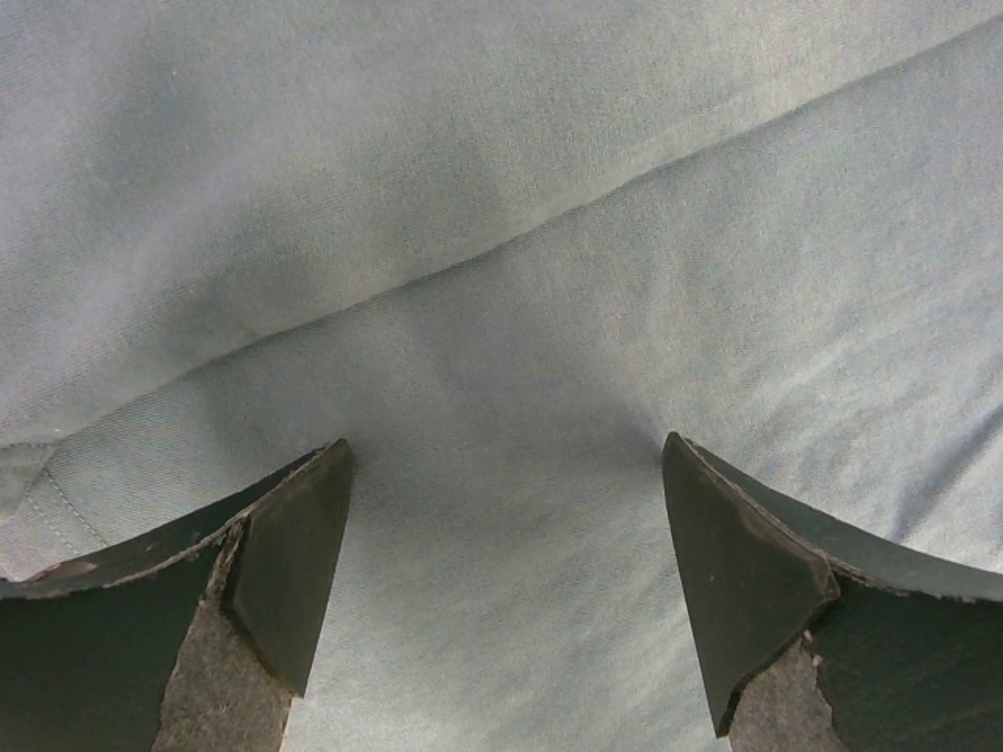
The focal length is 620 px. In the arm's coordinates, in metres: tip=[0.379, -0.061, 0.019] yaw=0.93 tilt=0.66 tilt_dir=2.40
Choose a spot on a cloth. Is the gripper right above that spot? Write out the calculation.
Cloth: at (492, 243)
Where the gripper would land: (501, 443)
Gap right in the image ~ -0.003 m
Gap up in the image ~ 0.050 m
Image right, in the arm's axes = (cos(yaw), sin(yaw)) = (cos(0.93), sin(0.93)) = (0.598, 0.802)
Image up, in the arm's axes = (-sin(yaw), cos(yaw)) = (-0.802, 0.598)
Move = gap right * image right + gap up * image up = -0.003 * (0.598, 0.802) + 0.050 * (-0.802, 0.598) = (-0.042, 0.027) m
Target = tip + move = (0.379, -0.061) + (-0.042, 0.027) = (0.337, -0.034) m
Distance to move = sqrt((-0.042)**2 + 0.027**2) = 0.050 m
Lined up (within 0.02 m)? 0.050 >= 0.02, so no
